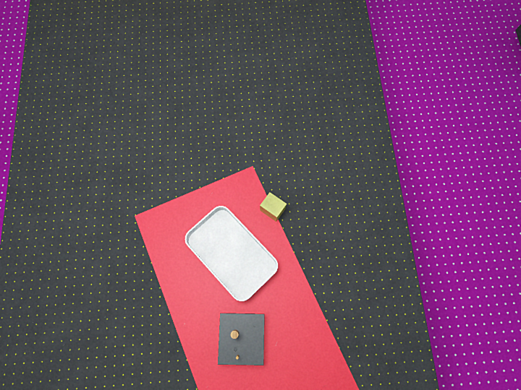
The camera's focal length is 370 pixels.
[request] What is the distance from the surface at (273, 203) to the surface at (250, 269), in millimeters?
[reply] 167
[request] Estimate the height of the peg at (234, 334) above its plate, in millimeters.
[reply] 32
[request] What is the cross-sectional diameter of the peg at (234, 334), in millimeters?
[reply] 17
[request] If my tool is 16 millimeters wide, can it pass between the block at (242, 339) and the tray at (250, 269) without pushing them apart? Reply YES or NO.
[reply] YES
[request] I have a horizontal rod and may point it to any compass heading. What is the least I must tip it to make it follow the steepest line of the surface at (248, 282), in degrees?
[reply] 0
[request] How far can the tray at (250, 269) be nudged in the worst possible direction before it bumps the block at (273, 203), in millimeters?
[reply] 59
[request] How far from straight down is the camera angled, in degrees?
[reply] 16
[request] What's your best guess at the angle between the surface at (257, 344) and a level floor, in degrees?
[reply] 0
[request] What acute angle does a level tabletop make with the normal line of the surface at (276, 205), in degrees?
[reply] 90
